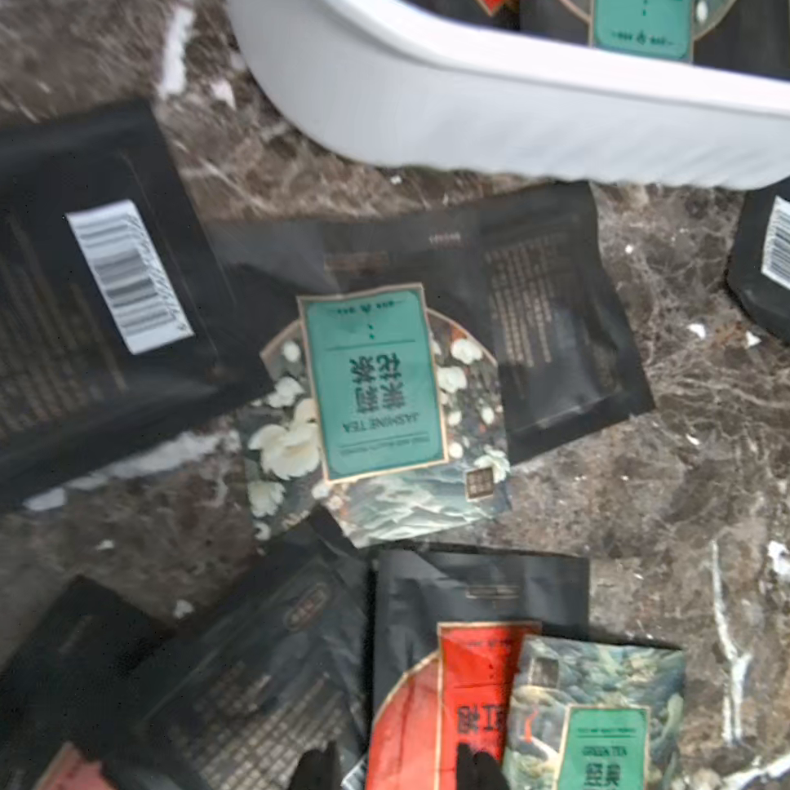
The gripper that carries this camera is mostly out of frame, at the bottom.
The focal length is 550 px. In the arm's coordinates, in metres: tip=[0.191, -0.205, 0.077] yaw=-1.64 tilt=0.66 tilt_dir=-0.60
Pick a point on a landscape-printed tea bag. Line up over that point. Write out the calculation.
Landscape-printed tea bag: pixel (375, 440)
Where the gripper would land: (336, 682)
Offset right in the image ≈ 0.011 m
Offset up in the image ≈ 0.063 m
Image right, in the arm's axes = (cos(yaw), sin(yaw)) = (cos(-1.64), sin(-1.64)) = (-0.069, -0.998)
Image up, in the arm's axes = (-sin(yaw), cos(yaw)) = (0.998, -0.069)
Move = offset right · image right + offset up · image up = 0.011 · (-0.069, -0.998) + 0.063 · (0.998, -0.069) = (0.062, -0.015) m
Goal = tip + move = (0.191, -0.205) + (0.062, -0.015) = (0.253, -0.220) m
Length of the move = √(0.062² + (-0.015)²) = 0.064 m
Already lined up (within 0.02 m)? 0.064 ≥ 0.02, so no
